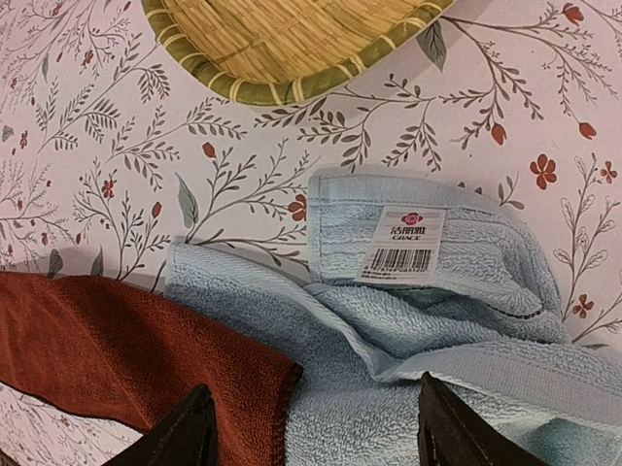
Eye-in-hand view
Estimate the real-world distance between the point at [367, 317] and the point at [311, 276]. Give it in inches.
1.5
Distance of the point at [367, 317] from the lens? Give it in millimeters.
143
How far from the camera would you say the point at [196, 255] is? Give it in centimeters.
17.9
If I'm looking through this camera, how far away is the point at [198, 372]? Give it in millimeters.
159
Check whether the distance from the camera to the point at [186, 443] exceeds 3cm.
yes
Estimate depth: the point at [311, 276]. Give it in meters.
0.168
